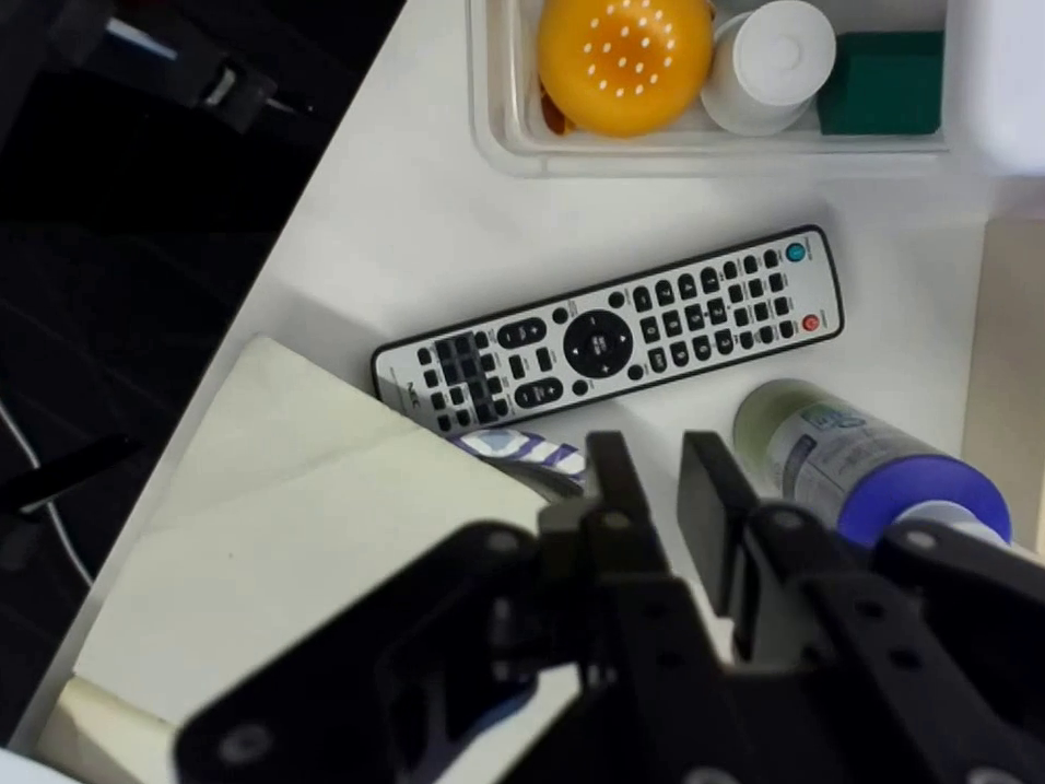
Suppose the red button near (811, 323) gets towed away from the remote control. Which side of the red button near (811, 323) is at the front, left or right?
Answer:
Right
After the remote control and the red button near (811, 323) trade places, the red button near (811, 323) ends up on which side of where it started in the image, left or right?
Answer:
Left
